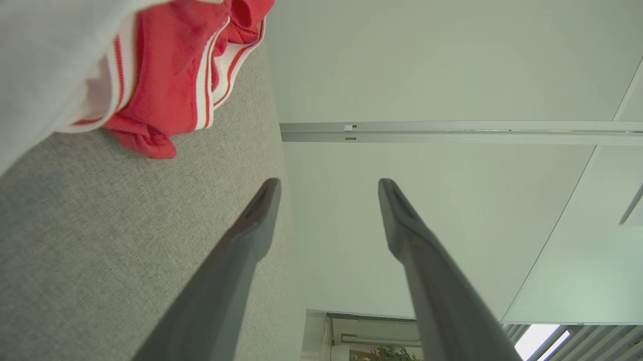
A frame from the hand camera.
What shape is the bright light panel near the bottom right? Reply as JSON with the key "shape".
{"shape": "rectangular"}

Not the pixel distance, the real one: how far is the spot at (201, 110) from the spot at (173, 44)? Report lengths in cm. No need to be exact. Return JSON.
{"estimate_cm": 5}

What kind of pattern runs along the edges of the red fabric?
White and red stripes

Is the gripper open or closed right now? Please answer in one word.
Open

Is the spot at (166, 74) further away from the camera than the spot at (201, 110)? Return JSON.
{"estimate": false}

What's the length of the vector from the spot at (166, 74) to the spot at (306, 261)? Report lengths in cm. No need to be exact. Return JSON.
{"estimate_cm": 107}

